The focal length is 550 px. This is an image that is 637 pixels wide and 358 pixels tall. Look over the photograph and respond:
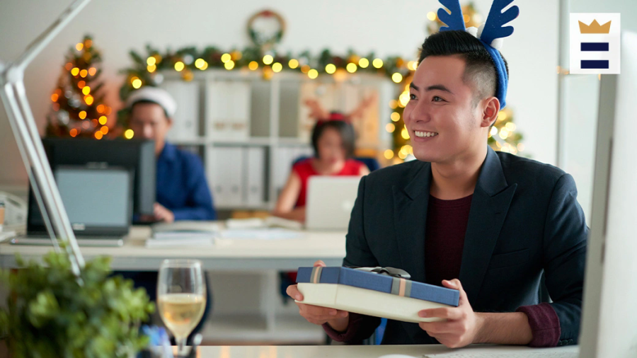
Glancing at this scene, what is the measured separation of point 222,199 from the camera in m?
4.20

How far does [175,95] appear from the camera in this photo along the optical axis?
411 cm

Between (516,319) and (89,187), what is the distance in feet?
5.60

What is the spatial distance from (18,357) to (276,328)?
3246mm

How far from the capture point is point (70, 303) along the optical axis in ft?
1.90

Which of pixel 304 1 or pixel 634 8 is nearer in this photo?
pixel 634 8

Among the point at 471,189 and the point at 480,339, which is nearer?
the point at 480,339

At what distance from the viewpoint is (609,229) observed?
0.67 m

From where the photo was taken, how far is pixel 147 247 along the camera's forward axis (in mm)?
2055

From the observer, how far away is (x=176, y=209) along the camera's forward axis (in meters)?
3.16

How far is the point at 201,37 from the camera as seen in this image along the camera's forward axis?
454cm

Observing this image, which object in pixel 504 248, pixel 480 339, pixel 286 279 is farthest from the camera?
pixel 286 279

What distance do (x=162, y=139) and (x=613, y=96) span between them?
2857 mm

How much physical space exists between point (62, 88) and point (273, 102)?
1.50 meters

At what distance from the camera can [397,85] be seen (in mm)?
4324

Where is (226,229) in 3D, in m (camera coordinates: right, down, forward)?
(-0.43, 0.24, 2.59)

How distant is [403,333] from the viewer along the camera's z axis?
1.29m

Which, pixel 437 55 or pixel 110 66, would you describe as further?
pixel 110 66

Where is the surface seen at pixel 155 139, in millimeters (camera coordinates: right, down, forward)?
(-931, -228, 3156)

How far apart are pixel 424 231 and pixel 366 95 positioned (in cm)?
301

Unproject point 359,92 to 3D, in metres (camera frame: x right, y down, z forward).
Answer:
(0.32, -0.66, 4.21)

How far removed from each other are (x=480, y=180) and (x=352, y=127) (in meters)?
2.28

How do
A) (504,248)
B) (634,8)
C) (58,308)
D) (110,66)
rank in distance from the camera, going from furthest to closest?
(110,66) → (634,8) → (504,248) → (58,308)
